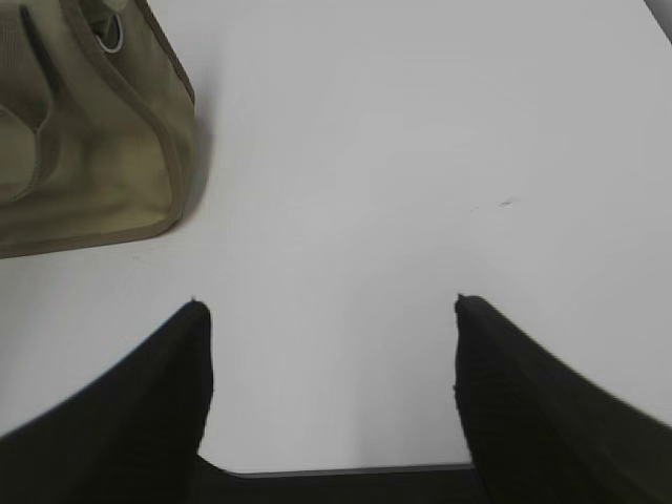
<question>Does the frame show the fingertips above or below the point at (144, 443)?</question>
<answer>above</answer>
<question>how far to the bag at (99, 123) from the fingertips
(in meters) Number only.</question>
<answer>0.306</answer>
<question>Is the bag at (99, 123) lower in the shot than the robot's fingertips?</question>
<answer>no</answer>
